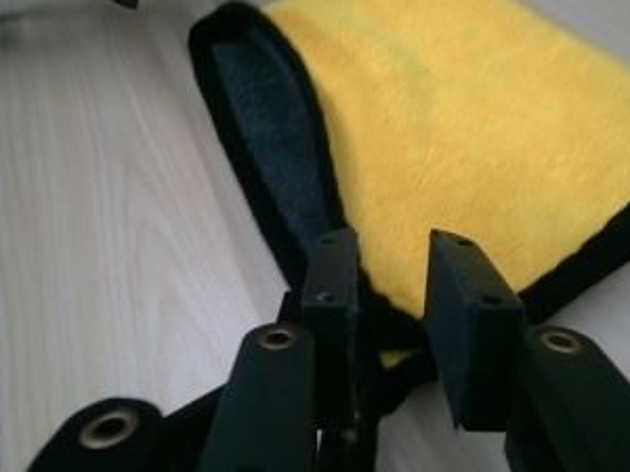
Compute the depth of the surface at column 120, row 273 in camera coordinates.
~19.5 cm
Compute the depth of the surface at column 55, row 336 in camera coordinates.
~18.5 cm
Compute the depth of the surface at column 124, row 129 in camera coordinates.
~24.6 cm
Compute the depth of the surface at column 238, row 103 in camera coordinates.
~21.1 cm
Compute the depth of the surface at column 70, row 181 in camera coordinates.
~23.3 cm
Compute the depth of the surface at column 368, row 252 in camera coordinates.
~16.6 cm
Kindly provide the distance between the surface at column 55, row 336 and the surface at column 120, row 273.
~3.3 cm
